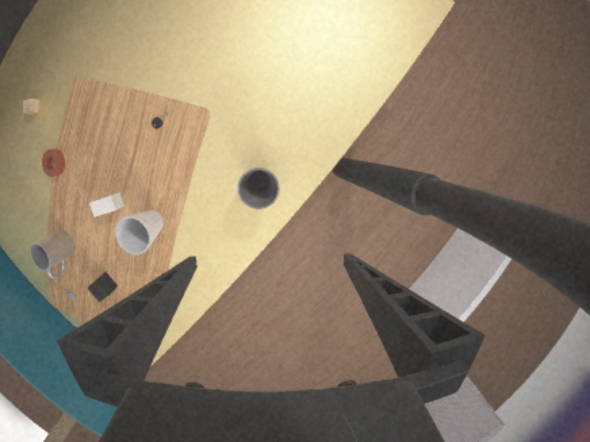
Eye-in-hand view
the surface at x=176, y=172 sideways distance from gripper: Left 17.9 cm
jaw alignment to the key: Left 21.3 cm; up 12.1 cm
sideways and up-down TCP shift to the surface at x=278, y=129: Right 1.7 cm; up 10.0 cm
nearest fingertip candidate the cup near x=259, y=188 vs the cup near x=135, y=231: The cup near x=259, y=188
the surface at x=256, y=212 horizontal side vs hand: Left
